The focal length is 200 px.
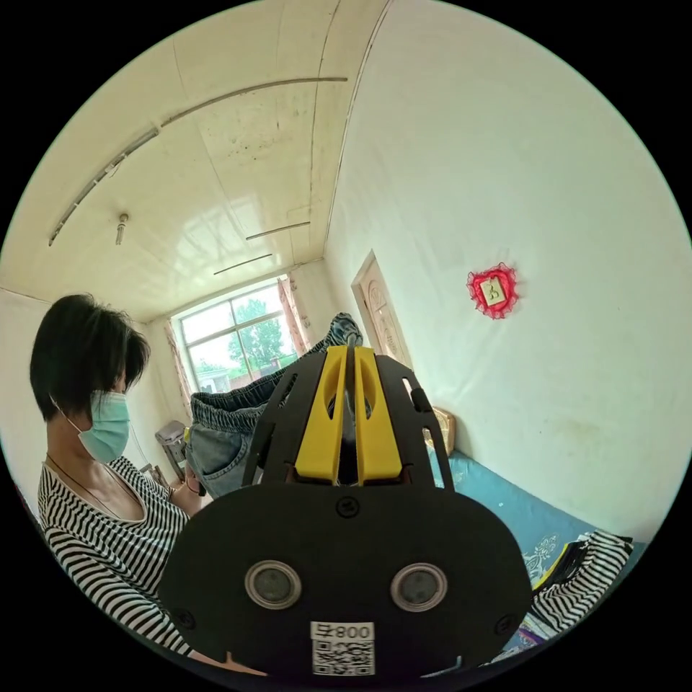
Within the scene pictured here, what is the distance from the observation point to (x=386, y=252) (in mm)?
1450

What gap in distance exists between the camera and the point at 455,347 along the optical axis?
1.053 m

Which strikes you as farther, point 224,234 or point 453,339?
point 224,234

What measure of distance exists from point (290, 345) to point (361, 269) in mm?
2197

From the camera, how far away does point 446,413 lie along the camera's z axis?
50.69 inches

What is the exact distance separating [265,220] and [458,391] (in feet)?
8.860

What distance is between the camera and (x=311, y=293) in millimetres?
3702

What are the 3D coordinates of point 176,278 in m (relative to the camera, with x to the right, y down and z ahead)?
(-2.629, -1.123, 2.328)

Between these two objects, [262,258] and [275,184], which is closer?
[275,184]

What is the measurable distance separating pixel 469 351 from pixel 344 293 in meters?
2.420

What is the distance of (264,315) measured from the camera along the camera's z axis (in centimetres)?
378.5

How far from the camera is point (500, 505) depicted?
26.52 inches

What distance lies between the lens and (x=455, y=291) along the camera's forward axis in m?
0.918

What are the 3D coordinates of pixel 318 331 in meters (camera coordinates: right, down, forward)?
(-0.538, -0.377, 3.646)

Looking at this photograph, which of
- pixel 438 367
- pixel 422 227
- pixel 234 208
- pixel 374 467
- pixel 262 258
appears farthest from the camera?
pixel 262 258

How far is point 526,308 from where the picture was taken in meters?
0.566

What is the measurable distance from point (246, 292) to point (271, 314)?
74.6 cm

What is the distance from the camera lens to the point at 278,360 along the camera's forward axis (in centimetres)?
374.2

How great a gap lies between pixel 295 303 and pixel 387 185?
286.3 cm

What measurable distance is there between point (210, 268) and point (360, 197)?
2503 mm

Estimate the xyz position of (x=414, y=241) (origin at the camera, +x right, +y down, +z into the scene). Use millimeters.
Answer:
(401, -664, 1085)

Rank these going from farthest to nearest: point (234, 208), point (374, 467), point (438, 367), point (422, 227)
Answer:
1. point (234, 208)
2. point (438, 367)
3. point (422, 227)
4. point (374, 467)

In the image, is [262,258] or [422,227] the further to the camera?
[262,258]
